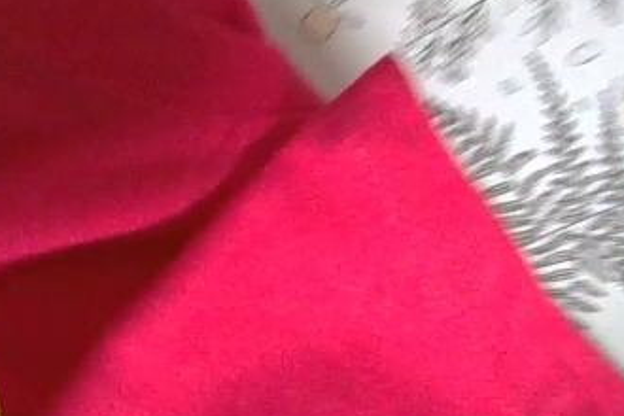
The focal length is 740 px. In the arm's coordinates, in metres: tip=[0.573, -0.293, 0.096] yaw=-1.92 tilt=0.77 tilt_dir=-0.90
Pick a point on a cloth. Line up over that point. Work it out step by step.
Cloth: at (261, 331)
Spot straight below the gripper: (226, 335)
Error right in the image ≈ 0.008 m
Error up in the image ≈ 0.001 m
Image right, in the arm's axes = (cos(yaw), sin(yaw)) = (cos(-1.92), sin(-1.92)) = (-0.342, -0.940)
Image up, in the arm's axes = (-sin(yaw), cos(yaw)) = (0.940, -0.342)
Move = error right × image right + error up × image up = 0.008 × (-0.342, -0.940) + 0.001 × (0.940, -0.342) = (-0.002, -0.008) m
New position = tip + move = (0.573, -0.293) + (-0.002, -0.008) = (0.571, -0.301) m
Distance to move = √((-0.002)² + (-0.008)²) = 0.008 m
Lined up before the move (within 0.02 m)? 0.008 < 0.02, so yes
